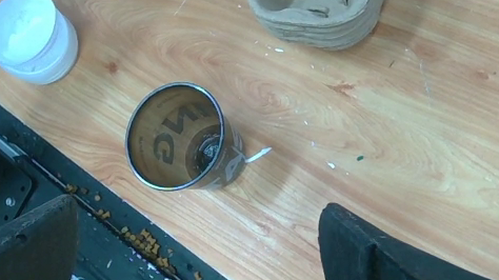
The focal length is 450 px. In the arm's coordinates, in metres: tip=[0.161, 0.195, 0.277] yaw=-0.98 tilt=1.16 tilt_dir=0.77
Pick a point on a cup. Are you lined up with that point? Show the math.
Cup: pixel (184, 141)
Where the gripper would land if lowered straight down: (331, 243)
Gap right in the picture ≈ -0.126 m
Gap up in the picture ≈ 0.095 m
Picture right, in the arm's axes = (cos(yaw), sin(yaw)) = (cos(-0.98), sin(-0.98)) = (0.557, -0.830)
Picture up, in the arm's axes = (-sin(yaw), cos(yaw)) = (0.830, 0.557)
Move = gap right · picture right + gap up · picture up = -0.126 · (0.557, -0.830) + 0.095 · (0.830, 0.557) = (0.009, 0.157) m
Goal = tip + move = (0.161, 0.195) + (0.009, 0.157) = (0.170, 0.352) m
Length of the move = √(0.009² + 0.157²) = 0.157 m
Lined up (within 0.02 m)? 0.157 ≥ 0.02, so no
